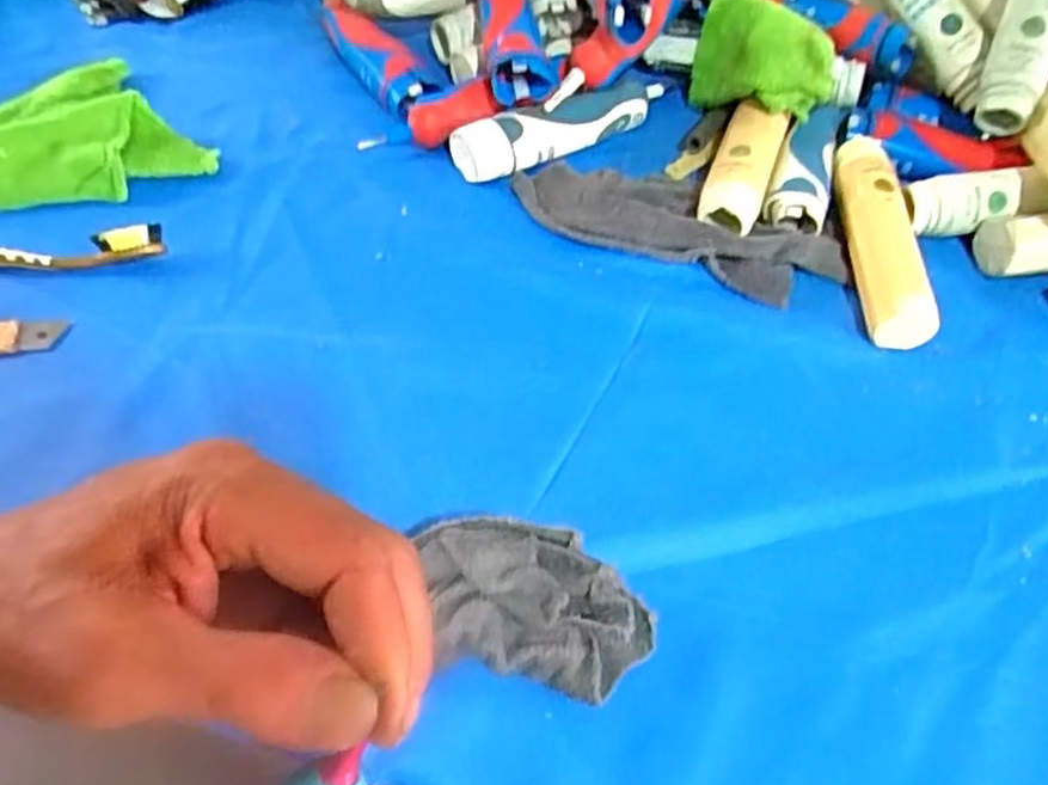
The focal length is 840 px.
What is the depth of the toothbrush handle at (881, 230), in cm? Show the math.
Edges: (856, 135), (910, 350)
Real size ≈ 12.5 cm
Size in the image = √((910 - 856)² + (350 - 135)²) = 222 px
Depth = focal length · real size / size in the image = 840 · 12.5 / 222 = 47.3 cm
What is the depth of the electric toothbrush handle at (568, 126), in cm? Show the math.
Edges: (451, 163), (663, 92)
Real size ≈ 13.5 cm
Size in the image = √((663 - 451)² + (163 - 92)²) = 224 px
Depth = focal length · real size / size in the image = 840 · 13.5 / 224 = 50.6 cm
